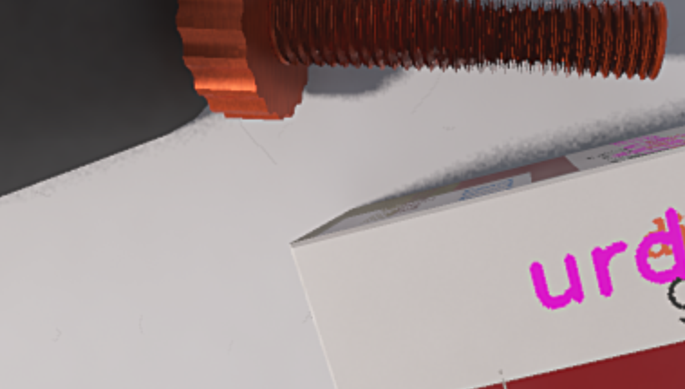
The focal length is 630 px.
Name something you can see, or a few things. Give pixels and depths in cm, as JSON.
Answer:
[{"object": "box", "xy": [582, 375], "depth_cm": 10.7}, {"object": "bolt", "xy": [281, 26], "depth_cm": 13.3}]

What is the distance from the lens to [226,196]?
0.169 meters

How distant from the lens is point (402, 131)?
0.508 ft

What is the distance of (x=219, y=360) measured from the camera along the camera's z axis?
0.175 metres

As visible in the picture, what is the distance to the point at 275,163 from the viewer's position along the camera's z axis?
0.539ft

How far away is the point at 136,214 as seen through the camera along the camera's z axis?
0.576ft

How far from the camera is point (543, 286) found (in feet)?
0.351

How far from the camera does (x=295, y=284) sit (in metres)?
0.167
